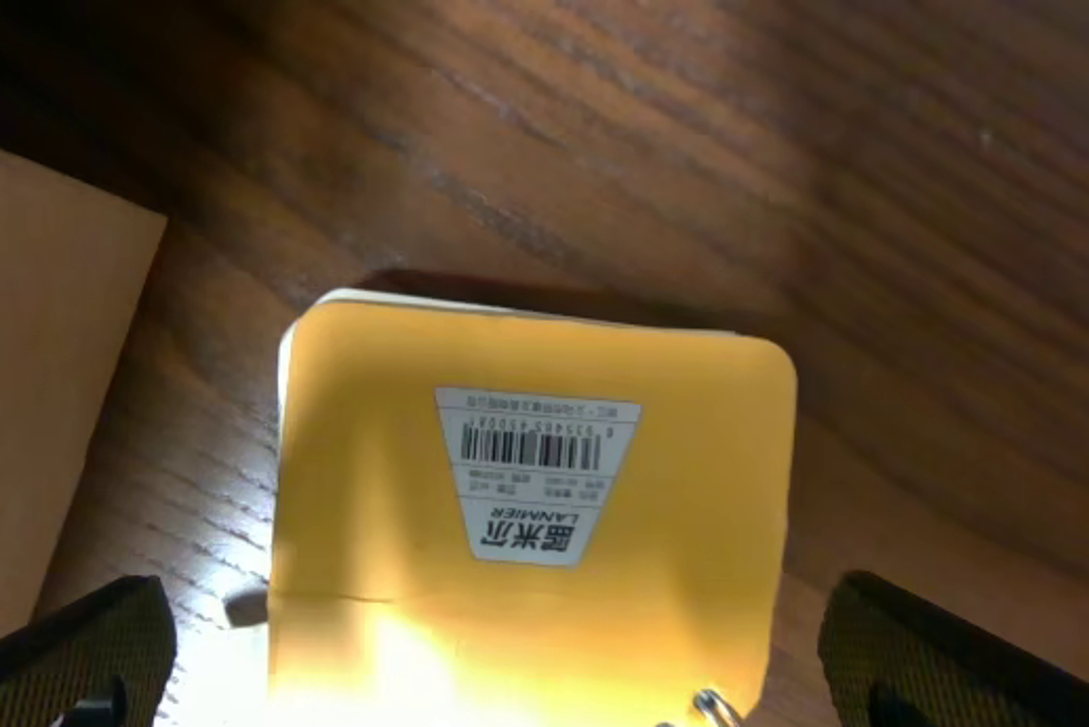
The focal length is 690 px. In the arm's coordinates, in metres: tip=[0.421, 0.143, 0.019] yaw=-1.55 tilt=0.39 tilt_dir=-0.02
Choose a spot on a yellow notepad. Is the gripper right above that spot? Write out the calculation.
Yellow notepad: at (533, 460)
Spot straight below the gripper: (490, 599)
Error right in the image ≈ 0.006 m
Error up in the image ≈ 0.022 m
Image right, in the arm's axes = (cos(yaw), sin(yaw)) = (cos(-1.55), sin(-1.55)) = (0.021, -1.000)
Image up, in the arm's axes = (-sin(yaw), cos(yaw)) = (1.000, 0.021)
Move = error right · image right + error up · image up = 0.006 · (0.021, -1.000) + 0.022 · (1.000, 0.021) = (0.022, -0.006) m
New position = tip + move = (0.421, 0.143) + (0.022, -0.006) = (0.443, 0.137) m
Distance to move = √(0.022² + (-0.006)²) = 0.023 m
Lined up (within 0.02 m)? 0.023 ≥ 0.02, so no
